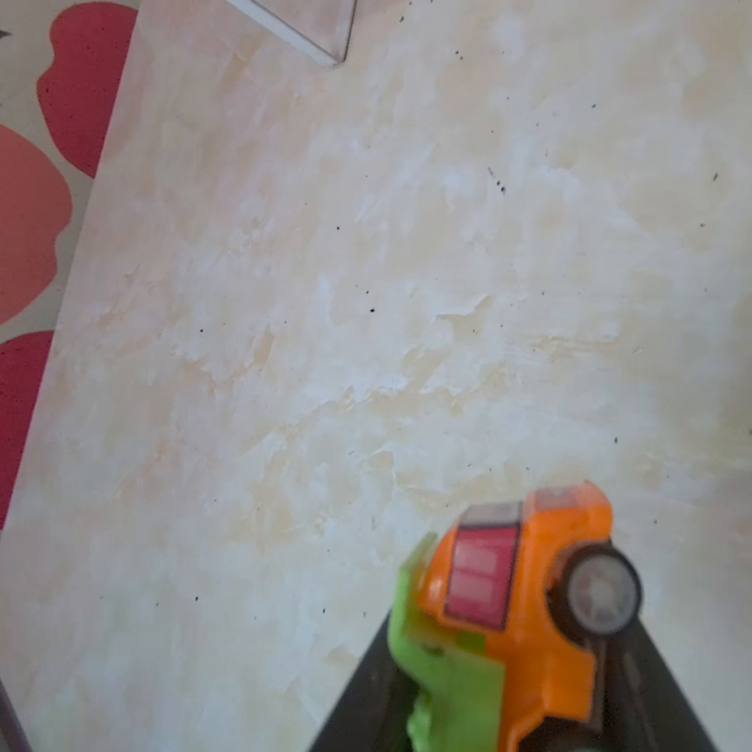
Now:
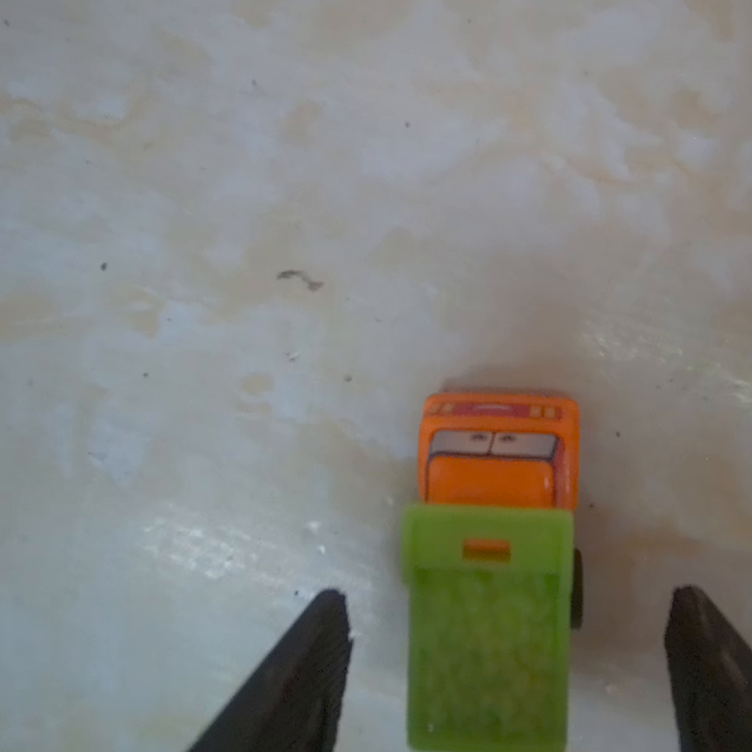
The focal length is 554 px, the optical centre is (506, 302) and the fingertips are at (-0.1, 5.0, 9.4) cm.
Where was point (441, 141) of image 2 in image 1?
out of view
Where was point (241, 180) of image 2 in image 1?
[707, 362]
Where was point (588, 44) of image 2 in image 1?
out of view
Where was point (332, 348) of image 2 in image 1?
out of view
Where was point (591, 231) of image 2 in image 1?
out of view
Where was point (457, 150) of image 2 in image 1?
out of view
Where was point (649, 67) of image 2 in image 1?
out of view
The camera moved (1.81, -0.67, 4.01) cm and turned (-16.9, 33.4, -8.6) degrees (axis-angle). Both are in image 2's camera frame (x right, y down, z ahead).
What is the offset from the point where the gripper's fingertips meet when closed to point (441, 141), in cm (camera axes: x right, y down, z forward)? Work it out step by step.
Same point in image 1: out of view, so can't triangulate
Depth ≈ 11.2 cm
Right of the camera ≈ -1.3 cm
Down from the camera ≈ -3.1 cm
From the fingertips = (right, down, depth) - fingertips = (-1.3, -3.1, 11.2) - (-0.1, 5.0, 9.4) = (-1.2, -8.1, 1.8) cm
Between the fingers? no
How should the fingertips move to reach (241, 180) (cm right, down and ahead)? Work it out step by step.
Same point in image 1: (707, 362)
Lens distortion: small
Corrected for the turn = (707, 362) rotated by (16.9, -33.4, 8.6) degrees = (374, 198)
Disparity in x = 374 - 241 = 133 px
Pixels from centre = 374 - 506 = -132 px
Depth = (focal length · move right - pixels from centre · move ahead) / disparity = (554 · 1.81 - (-132) · 4.01) / 133 = (1002.74 - (-529.32)) / 133 = 1532.06 / 133 = 11.5 cm
Right of the camera = (x - centre x) · depth / focal length = (241 - 506) · 11.5 / 554 = -5.5 cm
Down from the camera = (y - centre y) · depth / focal length = (180 - 302) · 11.5 / 554 = -2.5 cm
From the fingertips = (right, down, depth) - fingertips = (-5.5, -2.5, 11.5) - (-0.1, 5.0, 9.4) = (-5.4, -7.5, 2.1) cm
Between the fingers? no
